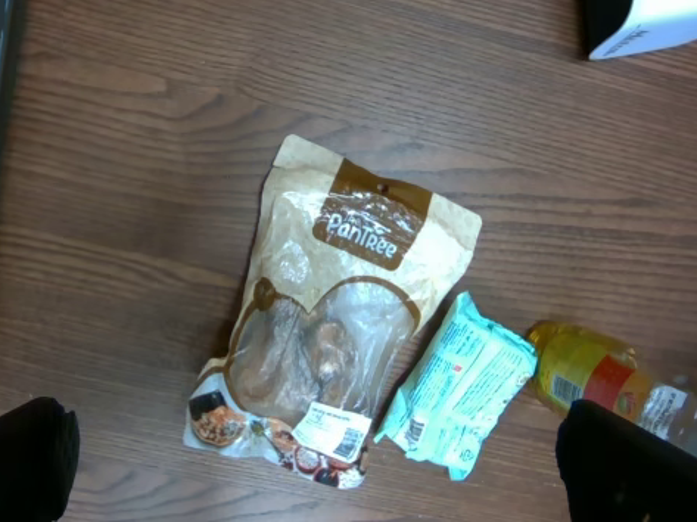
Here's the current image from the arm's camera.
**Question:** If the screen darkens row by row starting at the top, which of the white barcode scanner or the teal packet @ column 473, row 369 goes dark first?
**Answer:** The white barcode scanner.

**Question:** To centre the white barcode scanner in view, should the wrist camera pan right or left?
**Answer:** Right.

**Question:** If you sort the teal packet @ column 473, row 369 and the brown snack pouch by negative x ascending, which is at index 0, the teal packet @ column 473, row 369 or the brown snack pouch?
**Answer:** The teal packet.

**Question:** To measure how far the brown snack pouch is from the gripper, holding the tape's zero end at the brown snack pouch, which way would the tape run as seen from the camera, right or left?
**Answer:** Left.

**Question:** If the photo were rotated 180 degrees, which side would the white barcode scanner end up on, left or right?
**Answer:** Left.

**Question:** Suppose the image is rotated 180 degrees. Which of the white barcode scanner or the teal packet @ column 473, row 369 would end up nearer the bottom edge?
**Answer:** The white barcode scanner.

